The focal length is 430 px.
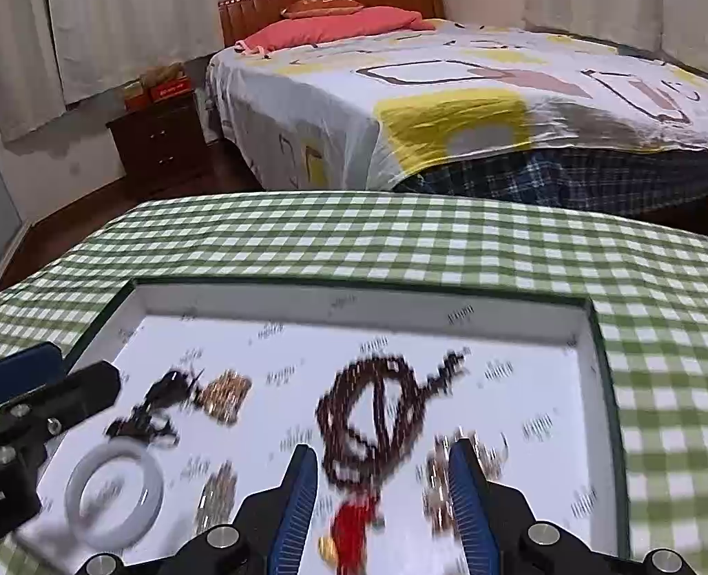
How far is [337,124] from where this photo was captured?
55.2cm

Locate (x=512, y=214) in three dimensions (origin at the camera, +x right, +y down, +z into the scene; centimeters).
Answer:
(15.9, -7.8, 40.4)

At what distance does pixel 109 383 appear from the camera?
139 millimetres

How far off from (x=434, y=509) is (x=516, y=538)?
0.363 feet

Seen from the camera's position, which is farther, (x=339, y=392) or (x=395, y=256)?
(x=395, y=256)

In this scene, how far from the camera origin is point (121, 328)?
29.5 centimetres

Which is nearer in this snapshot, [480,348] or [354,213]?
[480,348]

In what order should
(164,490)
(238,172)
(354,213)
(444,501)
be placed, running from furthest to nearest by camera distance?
(238,172), (354,213), (164,490), (444,501)

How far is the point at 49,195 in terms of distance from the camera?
2033 millimetres

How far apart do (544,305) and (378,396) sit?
0.356 ft

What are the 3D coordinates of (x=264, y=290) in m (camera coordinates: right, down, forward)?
(-0.060, 0.001, 0.278)

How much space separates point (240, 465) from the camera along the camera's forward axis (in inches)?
7.93

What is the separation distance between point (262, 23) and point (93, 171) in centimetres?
127.5

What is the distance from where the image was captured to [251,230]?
1.471 ft

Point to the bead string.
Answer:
[370,406]

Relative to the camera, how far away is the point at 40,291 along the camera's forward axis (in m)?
0.417

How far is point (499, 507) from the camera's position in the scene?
0.080 m

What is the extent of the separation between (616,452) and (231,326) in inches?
9.86
